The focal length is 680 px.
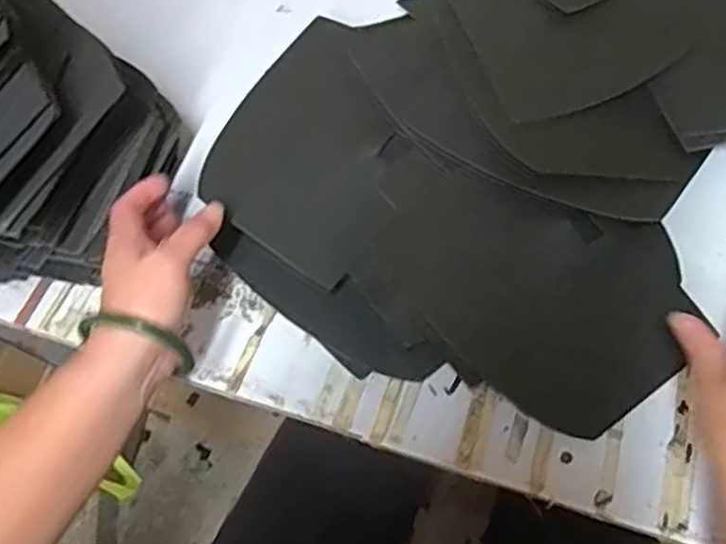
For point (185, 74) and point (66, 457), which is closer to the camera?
point (66, 457)

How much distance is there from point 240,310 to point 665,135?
0.368 meters

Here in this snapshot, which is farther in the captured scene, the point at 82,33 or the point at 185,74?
the point at 185,74

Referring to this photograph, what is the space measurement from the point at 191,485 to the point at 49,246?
0.855 m

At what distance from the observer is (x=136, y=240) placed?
463mm

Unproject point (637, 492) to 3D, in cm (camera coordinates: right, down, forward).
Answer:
(18.6, 14.6, 46.1)

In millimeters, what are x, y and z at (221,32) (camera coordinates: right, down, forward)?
(-141, -246, 687)

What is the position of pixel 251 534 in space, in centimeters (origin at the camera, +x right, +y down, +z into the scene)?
(-8.4, 20.5, 59.0)

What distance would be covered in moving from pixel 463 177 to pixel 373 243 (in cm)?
8.5

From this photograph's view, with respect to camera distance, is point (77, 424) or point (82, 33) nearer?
point (77, 424)

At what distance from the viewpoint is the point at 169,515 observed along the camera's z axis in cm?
125.6

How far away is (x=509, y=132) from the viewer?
51.9 centimetres

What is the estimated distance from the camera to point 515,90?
1.760 ft

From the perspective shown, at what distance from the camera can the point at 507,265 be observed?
19.79 inches

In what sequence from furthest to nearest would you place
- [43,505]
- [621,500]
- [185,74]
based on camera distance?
[185,74] > [621,500] > [43,505]

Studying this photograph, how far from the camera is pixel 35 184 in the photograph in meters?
0.446

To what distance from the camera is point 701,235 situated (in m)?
0.523

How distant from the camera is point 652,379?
48.6 centimetres

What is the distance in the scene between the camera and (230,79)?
66.0cm

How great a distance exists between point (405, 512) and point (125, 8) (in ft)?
1.822

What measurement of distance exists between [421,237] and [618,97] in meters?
0.211

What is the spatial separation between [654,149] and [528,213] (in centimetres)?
11.7

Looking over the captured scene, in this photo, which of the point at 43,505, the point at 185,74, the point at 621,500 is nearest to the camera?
the point at 43,505
